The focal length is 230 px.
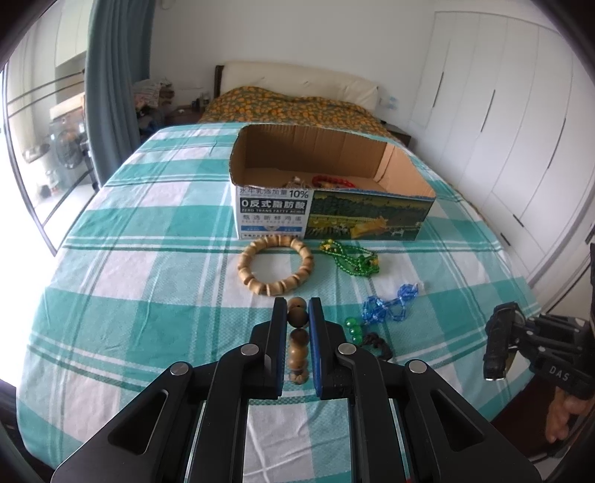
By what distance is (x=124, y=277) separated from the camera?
8.62 inches

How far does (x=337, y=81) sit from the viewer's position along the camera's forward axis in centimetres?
190.9

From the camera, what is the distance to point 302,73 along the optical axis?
1.816 meters

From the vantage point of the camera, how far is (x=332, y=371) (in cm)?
6.6

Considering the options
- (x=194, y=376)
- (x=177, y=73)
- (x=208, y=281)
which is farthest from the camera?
(x=177, y=73)

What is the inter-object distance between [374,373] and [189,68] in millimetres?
2737

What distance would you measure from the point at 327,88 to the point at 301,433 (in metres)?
2.553

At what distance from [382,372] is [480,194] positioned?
2311 millimetres

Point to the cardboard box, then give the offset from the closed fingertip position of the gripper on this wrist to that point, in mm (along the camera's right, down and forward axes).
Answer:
(327, 208), offset (39, -80, 138)

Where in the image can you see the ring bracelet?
(276, 266)

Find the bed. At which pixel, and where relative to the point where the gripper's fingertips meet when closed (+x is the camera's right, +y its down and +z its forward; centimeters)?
[130, 282], offset (-19.2, 0.8, 8.6)

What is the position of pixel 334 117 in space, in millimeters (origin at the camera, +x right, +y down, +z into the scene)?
(362, -1200, 1889)

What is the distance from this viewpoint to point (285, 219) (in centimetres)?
27.5

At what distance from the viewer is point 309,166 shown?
0.434 m

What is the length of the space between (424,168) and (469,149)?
5.822ft

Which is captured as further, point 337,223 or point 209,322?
point 337,223

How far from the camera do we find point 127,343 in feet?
0.547

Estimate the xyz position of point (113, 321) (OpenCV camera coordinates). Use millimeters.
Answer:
(-193, 80, 178)

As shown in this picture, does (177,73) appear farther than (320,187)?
Yes

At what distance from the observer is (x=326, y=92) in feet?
6.461
